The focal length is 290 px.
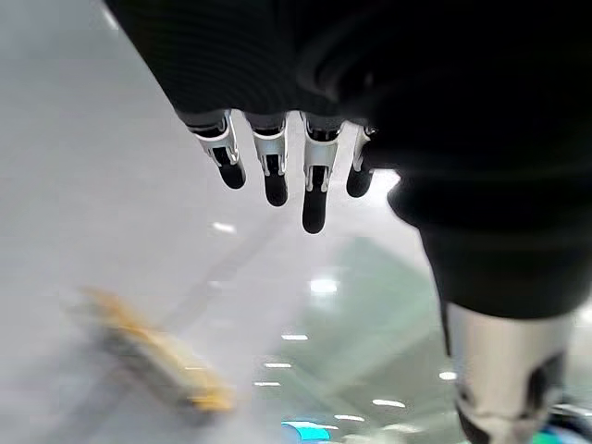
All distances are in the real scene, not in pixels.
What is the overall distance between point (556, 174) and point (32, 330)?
2.416 ft

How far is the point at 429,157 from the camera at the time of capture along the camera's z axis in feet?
0.28

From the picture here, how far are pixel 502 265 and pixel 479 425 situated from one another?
0.15 metres

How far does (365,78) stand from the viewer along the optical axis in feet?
0.17

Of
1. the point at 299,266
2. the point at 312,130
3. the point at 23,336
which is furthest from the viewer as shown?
the point at 299,266

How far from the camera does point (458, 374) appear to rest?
193 mm

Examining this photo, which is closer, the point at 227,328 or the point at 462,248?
the point at 462,248

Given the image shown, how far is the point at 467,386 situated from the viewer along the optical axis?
0.621 ft

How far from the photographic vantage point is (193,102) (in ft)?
0.21

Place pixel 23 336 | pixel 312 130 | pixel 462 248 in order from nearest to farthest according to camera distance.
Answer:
pixel 462 248 < pixel 312 130 < pixel 23 336

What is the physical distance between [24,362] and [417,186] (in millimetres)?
686

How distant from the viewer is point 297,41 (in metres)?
0.05

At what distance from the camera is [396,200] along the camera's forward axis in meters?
0.12

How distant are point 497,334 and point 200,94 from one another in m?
0.17

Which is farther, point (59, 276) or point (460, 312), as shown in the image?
point (59, 276)

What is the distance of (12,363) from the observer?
486 millimetres

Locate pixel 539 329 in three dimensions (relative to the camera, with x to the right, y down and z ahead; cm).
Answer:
(11.5, 4.4, 14.1)

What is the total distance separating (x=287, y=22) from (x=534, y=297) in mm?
141

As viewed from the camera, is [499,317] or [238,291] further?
[238,291]

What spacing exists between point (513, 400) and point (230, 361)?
0.54m

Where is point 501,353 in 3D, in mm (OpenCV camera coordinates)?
(109, 62, 158)

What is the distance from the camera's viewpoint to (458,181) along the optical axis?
0.311 ft

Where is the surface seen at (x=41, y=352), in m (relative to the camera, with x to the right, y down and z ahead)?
(-0.460, 0.200, 0.509)
